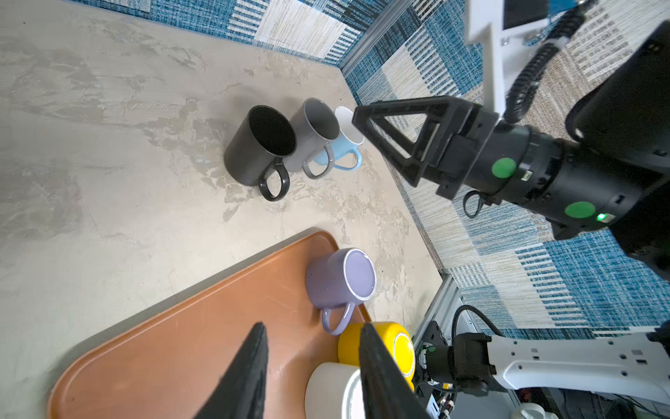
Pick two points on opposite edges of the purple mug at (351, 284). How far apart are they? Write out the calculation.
Real span ≈ 11.2 cm
Edge pixels: (313, 304), (375, 273)
Span in the image = √((375 - 313)² + (304 - 273)²) = 69 px
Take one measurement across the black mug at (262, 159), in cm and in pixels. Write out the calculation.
Real span ≈ 11.8 cm
Edge pixels: (247, 185), (287, 119)
Span in the image = √((287 - 247)² + (185 - 119)²) = 77 px
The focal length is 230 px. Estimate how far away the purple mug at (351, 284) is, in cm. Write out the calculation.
Distance from the camera = focal length × real span / span in the image = 230 × 11.2 / 69 = 37.3 cm
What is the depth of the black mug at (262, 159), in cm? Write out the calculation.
Distance from the camera = focal length × real span / span in the image = 230 × 11.8 / 77 = 35.2 cm
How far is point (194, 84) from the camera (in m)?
0.400
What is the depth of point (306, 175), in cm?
45.2
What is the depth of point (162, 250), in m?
0.287
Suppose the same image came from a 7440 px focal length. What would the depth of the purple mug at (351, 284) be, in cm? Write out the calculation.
Distance from the camera = focal length × real span / span in the image = 7440 × 11.2 / 69 = 1207.7 cm
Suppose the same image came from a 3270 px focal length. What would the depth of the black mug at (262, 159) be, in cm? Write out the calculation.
Distance from the camera = focal length × real span / span in the image = 3270 × 11.8 / 77 = 501.1 cm
